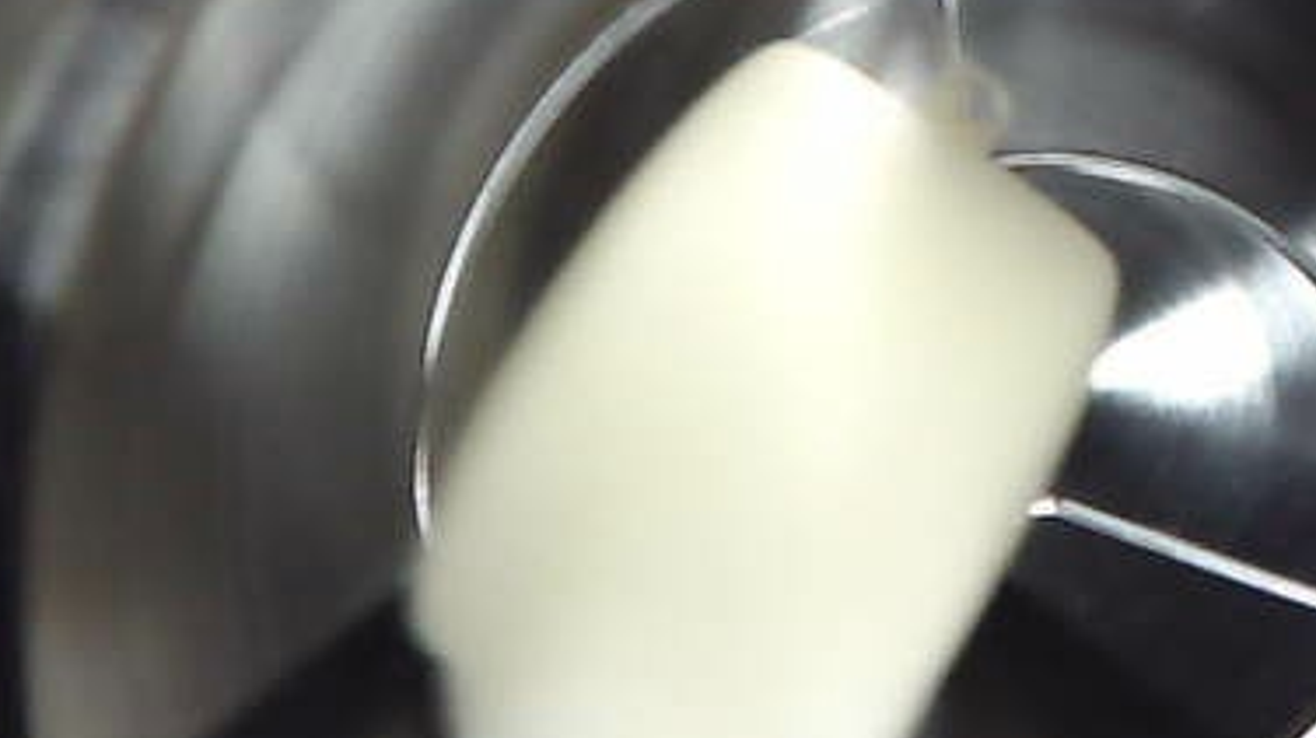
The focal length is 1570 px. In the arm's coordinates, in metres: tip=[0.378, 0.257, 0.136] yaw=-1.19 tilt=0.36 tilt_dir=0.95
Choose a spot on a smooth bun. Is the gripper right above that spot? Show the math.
Smooth bun: at (761, 494)
Where the gripper would land: (713, 605)
Gap right in the image ≈ 0.007 m
Gap up in the image ≈ 0.014 m
Image right, in the arm's axes = (cos(yaw), sin(yaw)) = (cos(-1.19), sin(-1.19)) = (0.372, -0.928)
Image up, in the arm's axes = (-sin(yaw), cos(yaw)) = (0.928, 0.372)
Move = gap right × image right + gap up × image up = 0.007 × (0.372, -0.928) + 0.014 × (0.928, 0.372) = (0.016, -0.001) m
New position = tip + move = (0.378, 0.257) + (0.016, -0.001) = (0.394, 0.256) m
Length of the move = √(0.016² + (-0.001)²) = 0.016 m
Lined up (within 0.02 m)? 0.016 < 0.02, so yes
